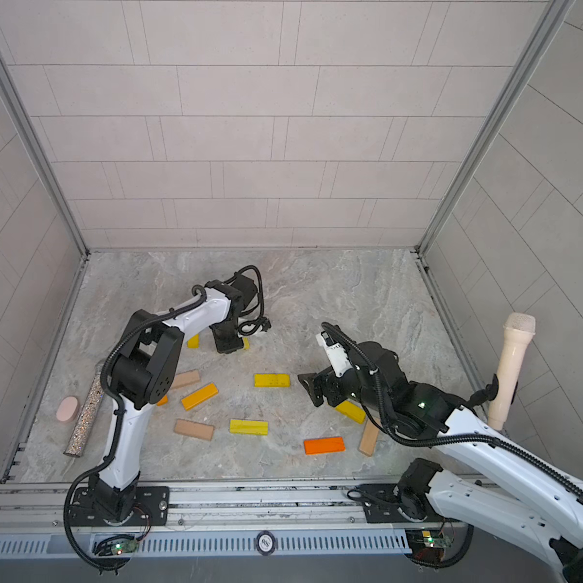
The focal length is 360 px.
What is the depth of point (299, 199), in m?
1.123
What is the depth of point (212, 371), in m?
0.947
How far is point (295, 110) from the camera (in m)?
0.903
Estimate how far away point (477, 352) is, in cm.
100.3
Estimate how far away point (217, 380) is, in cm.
93.0
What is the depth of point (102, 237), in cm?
121.1
